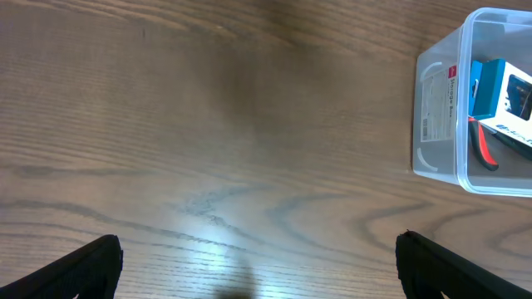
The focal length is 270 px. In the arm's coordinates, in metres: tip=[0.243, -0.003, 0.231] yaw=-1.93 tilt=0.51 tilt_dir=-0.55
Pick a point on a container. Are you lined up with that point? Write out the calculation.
Container: at (492, 36)
Going straight down, the gripper lands at: (245, 185)
Error right in the picture ≈ 0.279 m
Error up in the picture ≈ 0.176 m
Picture right, in the arm's axes = (cos(yaw), sin(yaw)) = (cos(-1.93), sin(-1.93)) = (-0.352, -0.936)
Picture up, in the arm's axes = (-sin(yaw), cos(yaw)) = (0.936, -0.352)
Move = error right × picture right + error up × picture up = 0.279 × (-0.352, -0.936) + 0.176 × (0.936, -0.352) = (0.067, -0.323) m
Target = tip + move = (0.243, -0.003) + (0.067, -0.323) = (0.310, -0.326) m
Distance to move = √(0.067² + (-0.323)²) = 0.330 m
Lined up (within 0.02 m)? 0.330 ≥ 0.02, so no
